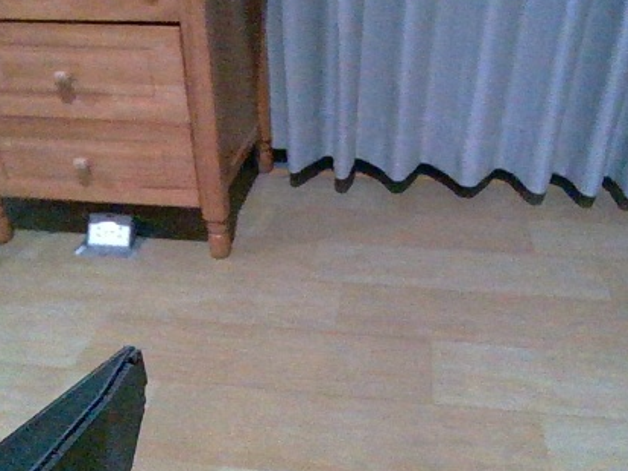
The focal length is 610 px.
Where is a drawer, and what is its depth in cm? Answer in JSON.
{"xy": [14, 69], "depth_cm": 89.2}
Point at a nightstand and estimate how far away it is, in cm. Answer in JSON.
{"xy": [99, 64], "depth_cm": 87.7}
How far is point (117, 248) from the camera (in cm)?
109.6
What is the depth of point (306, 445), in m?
0.74
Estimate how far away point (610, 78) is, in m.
1.08
